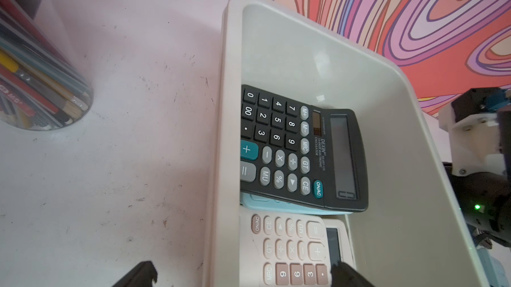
[request] If you crop this photo from the top edge downward, is the light blue calculator at x=280, y=207 the last of the two to be cut away, compared with the black calculator at x=292, y=146?
[reply] yes
[request] Rotate this image 180 degrees: would the black calculator at x=292, y=146 then appear higher than the light blue calculator at x=280, y=207?
[reply] no
